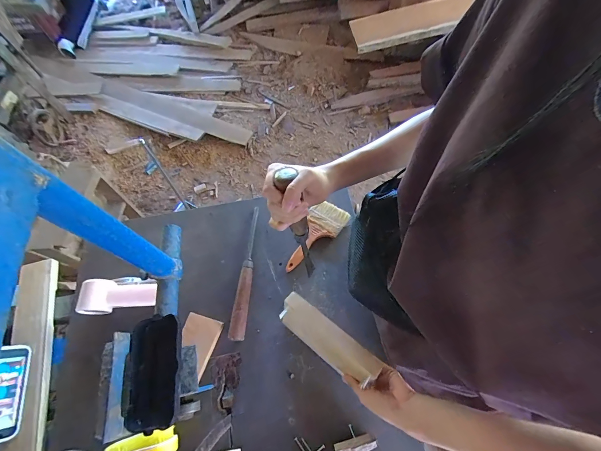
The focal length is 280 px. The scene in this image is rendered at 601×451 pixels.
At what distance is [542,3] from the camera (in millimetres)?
192

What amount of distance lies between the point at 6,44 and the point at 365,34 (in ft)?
6.76

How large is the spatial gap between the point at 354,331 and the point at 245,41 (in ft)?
7.94

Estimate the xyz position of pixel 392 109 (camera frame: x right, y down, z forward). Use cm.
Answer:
(59.8, -75.7, 185.2)

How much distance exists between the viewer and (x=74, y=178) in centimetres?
107.7

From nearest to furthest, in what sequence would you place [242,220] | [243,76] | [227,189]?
1. [242,220]
2. [227,189]
3. [243,76]

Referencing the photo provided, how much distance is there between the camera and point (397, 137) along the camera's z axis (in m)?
0.43

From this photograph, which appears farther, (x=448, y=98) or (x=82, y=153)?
(x=82, y=153)

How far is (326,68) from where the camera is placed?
205.1 cm

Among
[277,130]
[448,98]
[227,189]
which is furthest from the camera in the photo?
[277,130]

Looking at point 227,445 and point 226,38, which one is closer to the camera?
point 227,445

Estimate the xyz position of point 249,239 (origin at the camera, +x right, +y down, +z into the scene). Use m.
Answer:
(-0.120, 0.034, 0.667)

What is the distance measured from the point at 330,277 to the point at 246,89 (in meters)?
1.84

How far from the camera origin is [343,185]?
42.8cm

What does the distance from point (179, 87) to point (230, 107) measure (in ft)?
1.52

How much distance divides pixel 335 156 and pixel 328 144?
0.09m

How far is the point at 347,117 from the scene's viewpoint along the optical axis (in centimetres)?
186.1

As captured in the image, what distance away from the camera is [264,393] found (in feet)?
1.72

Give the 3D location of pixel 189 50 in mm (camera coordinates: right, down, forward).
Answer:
(-855, -1354, 2195)

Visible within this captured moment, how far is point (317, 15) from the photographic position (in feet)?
6.99

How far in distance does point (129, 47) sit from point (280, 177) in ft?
8.82

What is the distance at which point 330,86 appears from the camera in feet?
6.58

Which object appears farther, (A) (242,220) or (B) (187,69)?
(B) (187,69)
